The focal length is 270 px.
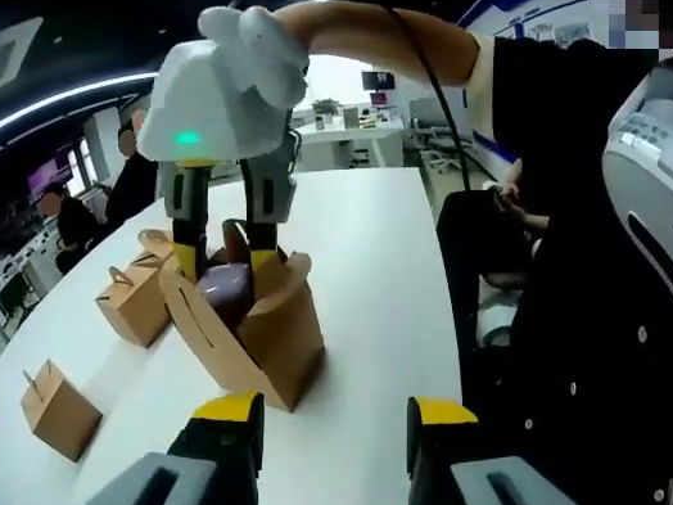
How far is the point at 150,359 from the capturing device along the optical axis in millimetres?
299

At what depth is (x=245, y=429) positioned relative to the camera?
74mm

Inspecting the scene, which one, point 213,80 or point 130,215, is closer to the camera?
point 213,80

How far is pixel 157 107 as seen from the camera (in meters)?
0.081

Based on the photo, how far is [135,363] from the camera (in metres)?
0.293

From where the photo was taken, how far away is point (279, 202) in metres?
0.182

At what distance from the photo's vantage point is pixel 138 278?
1.078 ft

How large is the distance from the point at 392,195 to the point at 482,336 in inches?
15.52

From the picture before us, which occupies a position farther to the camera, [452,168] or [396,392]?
[452,168]

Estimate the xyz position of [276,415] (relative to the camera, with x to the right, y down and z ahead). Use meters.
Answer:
(-0.059, 0.161, 0.229)

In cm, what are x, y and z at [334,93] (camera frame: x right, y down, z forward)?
(-1.3, -267.6, 398.4)

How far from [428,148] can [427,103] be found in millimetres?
731

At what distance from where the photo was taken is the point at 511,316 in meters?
0.446

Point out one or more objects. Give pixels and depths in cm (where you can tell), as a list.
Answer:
- white table [379,278]: 39.6 cm
- small closed box [57,409]
- open box [263,336]: 19.3 cm

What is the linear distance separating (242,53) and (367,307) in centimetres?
31.7

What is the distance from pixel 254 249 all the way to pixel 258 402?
0.122m

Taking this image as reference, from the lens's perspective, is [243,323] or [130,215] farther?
[130,215]

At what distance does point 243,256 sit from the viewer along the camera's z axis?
0.777 ft
